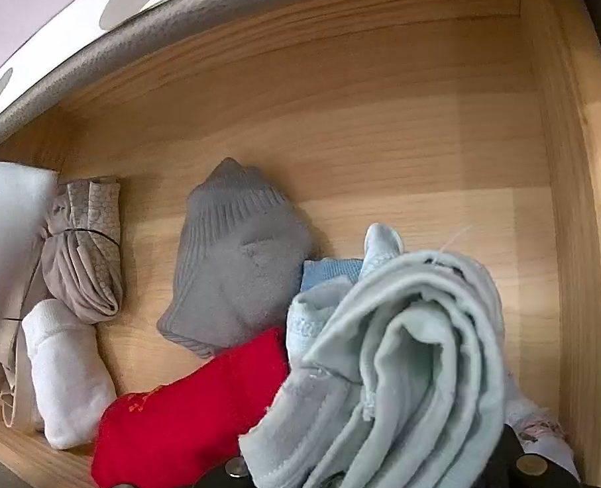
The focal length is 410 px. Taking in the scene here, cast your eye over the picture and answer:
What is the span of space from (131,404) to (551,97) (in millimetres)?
242

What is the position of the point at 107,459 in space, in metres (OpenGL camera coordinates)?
(-0.102, -0.101, -0.165)

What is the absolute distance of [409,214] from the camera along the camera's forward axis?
0.19m

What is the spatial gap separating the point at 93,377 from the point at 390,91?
26.3 cm

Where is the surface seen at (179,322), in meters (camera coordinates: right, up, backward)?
(-0.060, -0.037, -0.190)

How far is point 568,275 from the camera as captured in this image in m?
0.14

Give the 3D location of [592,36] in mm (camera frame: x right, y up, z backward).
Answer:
(102, 83, -109)

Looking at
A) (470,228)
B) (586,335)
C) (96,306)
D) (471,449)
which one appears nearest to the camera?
(471,449)

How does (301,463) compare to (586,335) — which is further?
(586,335)

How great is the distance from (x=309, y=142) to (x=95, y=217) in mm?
151

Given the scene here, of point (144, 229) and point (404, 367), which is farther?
point (144, 229)

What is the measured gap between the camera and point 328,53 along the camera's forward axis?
0.779 feet

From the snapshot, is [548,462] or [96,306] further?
[96,306]

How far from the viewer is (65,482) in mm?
208

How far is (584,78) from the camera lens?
0.11m

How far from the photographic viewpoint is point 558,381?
0.477 ft

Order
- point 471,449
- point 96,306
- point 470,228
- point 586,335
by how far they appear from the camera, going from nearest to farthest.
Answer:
point 471,449 → point 586,335 → point 470,228 → point 96,306

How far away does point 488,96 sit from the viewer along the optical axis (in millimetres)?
189

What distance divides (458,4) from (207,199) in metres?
0.18

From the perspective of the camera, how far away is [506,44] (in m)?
0.19

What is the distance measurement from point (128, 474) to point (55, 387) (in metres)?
0.10

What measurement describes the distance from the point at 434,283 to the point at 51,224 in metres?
0.28

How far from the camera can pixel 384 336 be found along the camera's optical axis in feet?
0.21
